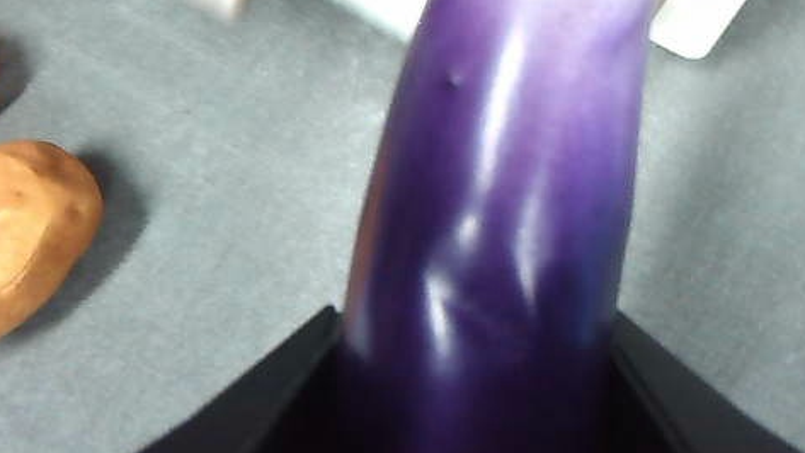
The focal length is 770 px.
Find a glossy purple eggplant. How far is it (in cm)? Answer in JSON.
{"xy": [514, 164], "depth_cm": 8.3}
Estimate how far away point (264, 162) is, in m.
0.356
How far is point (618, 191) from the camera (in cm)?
8.8
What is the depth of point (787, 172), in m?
0.369
